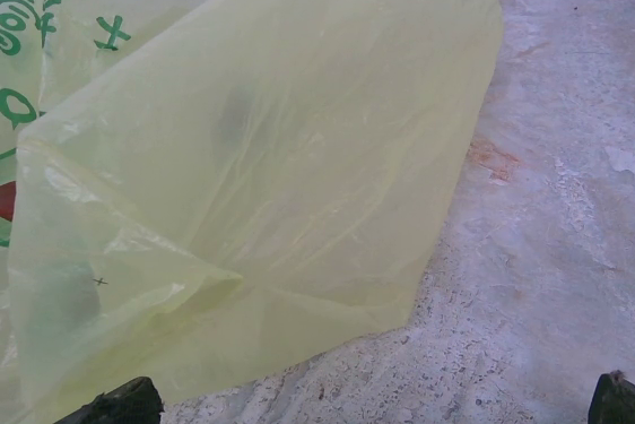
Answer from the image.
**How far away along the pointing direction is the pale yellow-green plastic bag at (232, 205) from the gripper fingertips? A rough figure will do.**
4 inches

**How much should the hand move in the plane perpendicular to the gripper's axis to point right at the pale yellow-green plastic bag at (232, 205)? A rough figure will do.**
left 2 inches and up 0 inches

